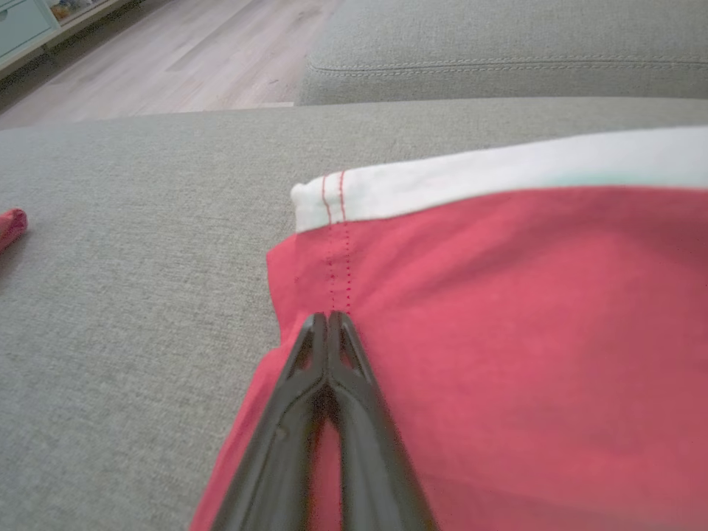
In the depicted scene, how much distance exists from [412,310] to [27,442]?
13.0 cm

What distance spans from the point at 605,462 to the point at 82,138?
1.199ft

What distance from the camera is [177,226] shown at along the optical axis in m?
0.164

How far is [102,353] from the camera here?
0.120 metres

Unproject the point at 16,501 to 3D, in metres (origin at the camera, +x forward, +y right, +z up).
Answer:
(0.090, -0.099, -0.069)

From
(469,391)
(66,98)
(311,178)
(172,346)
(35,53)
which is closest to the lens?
(469,391)

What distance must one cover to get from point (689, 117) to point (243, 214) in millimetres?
226

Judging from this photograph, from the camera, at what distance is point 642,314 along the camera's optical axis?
0.338 feet

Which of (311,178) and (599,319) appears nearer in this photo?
(599,319)

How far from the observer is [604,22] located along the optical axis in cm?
33.5

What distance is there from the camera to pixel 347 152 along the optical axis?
0.193 meters

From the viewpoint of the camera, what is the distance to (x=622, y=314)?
10.5cm

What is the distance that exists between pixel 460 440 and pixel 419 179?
98mm

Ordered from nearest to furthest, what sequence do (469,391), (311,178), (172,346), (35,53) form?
(469,391) < (172,346) < (311,178) < (35,53)

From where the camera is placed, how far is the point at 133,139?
0.256 meters

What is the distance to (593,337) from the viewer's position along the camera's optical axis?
0.102 meters

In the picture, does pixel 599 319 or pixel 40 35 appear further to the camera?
pixel 40 35

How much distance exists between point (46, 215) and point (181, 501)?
0.189 m

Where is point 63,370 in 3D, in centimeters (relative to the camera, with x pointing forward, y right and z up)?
(11.8, -10.4, -3.7)

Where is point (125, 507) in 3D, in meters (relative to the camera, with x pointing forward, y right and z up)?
(0.087, -0.062, -0.065)

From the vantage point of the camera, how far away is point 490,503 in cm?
7.4

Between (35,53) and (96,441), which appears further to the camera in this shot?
(35,53)

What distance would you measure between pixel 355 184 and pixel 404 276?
0.157 ft
